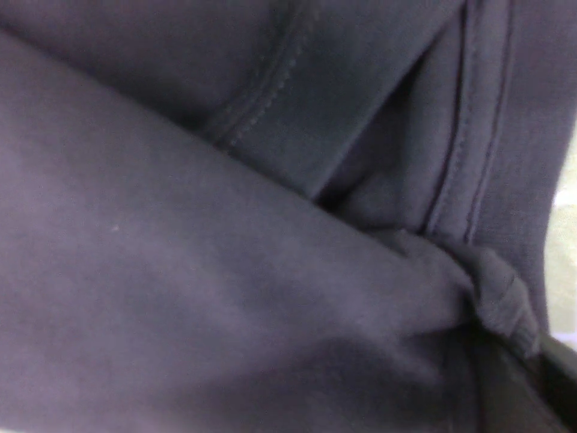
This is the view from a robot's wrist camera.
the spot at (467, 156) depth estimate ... 11 centimeters
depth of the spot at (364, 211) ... 11 centimeters
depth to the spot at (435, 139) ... 11 centimeters
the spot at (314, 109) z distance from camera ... 11 centimeters
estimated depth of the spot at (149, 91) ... 11 centimeters
